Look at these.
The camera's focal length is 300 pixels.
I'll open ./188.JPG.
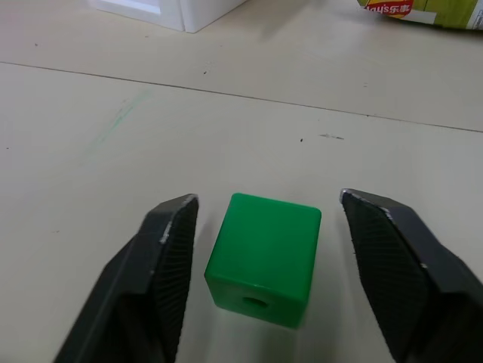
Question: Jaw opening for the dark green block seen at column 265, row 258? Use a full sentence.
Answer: The physical width of the dark green block seen at column 265, row 258 comes out to 28 millimetres.

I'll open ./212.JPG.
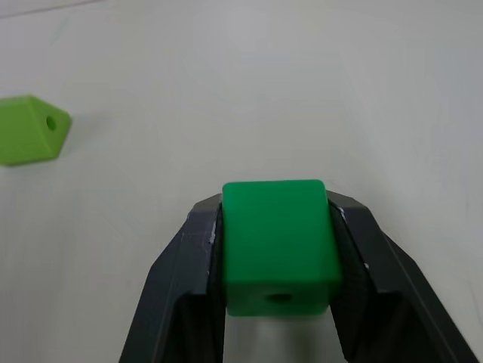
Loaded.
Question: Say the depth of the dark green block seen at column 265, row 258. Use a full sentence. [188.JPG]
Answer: The camera's distance to the dark green block seen at column 265, row 258 comes out to 83 millimetres.

